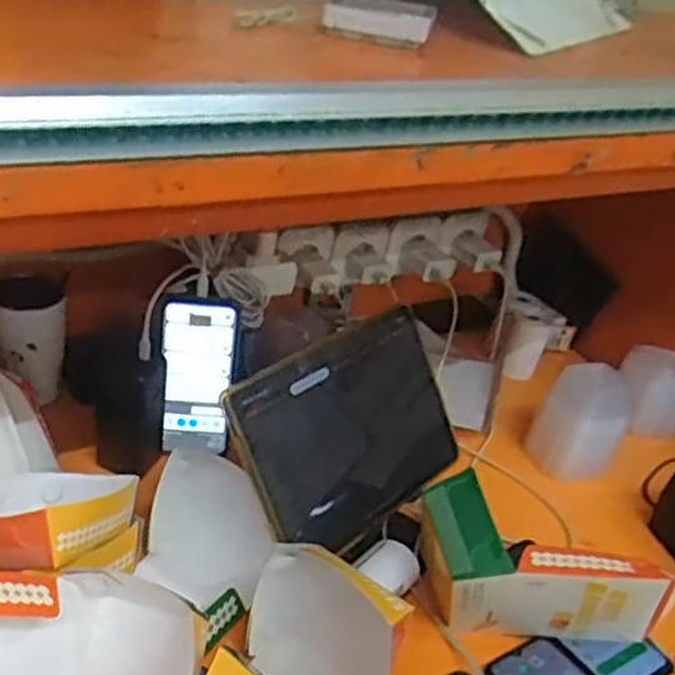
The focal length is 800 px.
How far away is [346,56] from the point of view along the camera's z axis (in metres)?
0.742

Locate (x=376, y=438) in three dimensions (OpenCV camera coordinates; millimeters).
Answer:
(35, 98, 771)

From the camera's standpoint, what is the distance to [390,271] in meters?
1.049

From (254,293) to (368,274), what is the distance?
0.178 metres

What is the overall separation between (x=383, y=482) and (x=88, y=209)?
46.2 cm

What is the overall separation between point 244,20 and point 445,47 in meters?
0.184

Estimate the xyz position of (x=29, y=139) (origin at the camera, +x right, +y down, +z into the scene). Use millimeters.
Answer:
(-151, -96, 386)

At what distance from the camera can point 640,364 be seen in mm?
1000

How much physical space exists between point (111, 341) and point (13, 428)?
1.046ft

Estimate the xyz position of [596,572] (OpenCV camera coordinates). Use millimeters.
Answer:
(192, 179, 614)

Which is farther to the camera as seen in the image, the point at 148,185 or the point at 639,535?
the point at 639,535

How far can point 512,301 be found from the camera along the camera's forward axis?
3.607ft

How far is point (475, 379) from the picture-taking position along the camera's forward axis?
101.6cm

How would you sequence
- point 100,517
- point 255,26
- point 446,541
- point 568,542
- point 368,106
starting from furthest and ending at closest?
1. point 568,542
2. point 255,26
3. point 446,541
4. point 100,517
5. point 368,106

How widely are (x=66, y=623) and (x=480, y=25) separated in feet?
2.144

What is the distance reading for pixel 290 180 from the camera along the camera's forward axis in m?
0.456

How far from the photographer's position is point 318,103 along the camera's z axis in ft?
1.516

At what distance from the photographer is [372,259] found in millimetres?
1037

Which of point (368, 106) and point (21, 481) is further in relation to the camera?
point (21, 481)

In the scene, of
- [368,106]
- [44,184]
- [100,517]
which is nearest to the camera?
[44,184]

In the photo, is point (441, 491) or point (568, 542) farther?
point (568, 542)

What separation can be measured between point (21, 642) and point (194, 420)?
35.6 cm

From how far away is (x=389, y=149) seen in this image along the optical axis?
0.486 m
